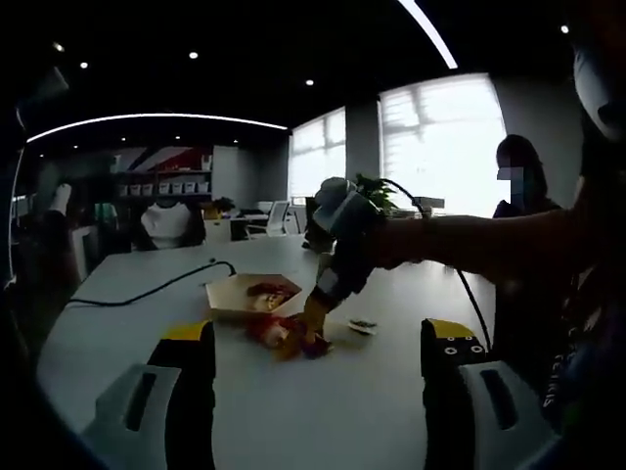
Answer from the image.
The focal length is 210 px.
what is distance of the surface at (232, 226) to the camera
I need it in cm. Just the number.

277.8

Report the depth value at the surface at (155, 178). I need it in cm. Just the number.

341.0

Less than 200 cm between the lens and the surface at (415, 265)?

Yep

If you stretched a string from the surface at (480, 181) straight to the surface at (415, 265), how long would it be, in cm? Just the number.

175.8

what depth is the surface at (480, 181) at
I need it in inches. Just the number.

63.4

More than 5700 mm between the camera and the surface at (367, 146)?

Nope

